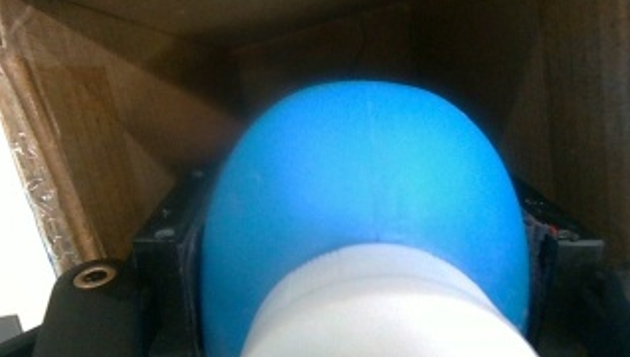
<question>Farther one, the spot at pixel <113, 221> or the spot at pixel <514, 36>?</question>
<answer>the spot at pixel <514, 36></answer>
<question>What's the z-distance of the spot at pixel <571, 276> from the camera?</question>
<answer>7.4 centimeters</answer>
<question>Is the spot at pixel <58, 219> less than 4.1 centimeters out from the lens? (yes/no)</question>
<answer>no</answer>
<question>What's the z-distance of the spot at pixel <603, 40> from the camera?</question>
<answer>7.1 centimeters</answer>
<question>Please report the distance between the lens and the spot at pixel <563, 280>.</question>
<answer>7.4 centimeters</answer>
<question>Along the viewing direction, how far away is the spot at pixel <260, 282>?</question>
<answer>7.2 centimeters</answer>
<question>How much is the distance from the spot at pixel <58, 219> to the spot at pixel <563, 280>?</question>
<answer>8.6 centimeters</answer>
